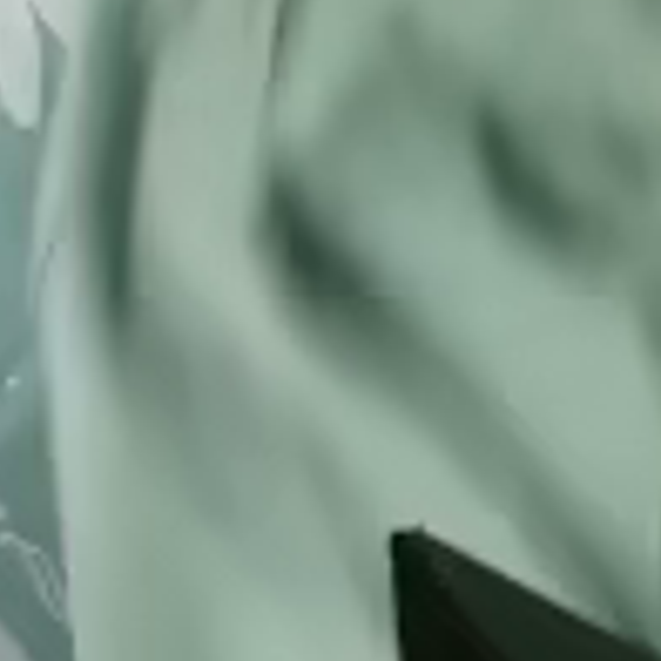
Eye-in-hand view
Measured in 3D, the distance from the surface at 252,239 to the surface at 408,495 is 0.063 m.
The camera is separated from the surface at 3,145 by 0.355 m.
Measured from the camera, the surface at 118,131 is 0.342 m away.
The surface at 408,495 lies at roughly 0.325 m from the camera.
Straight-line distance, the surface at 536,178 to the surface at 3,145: 0.127 m.
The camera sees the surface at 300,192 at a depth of 0.324 m.
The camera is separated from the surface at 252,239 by 0.332 m.
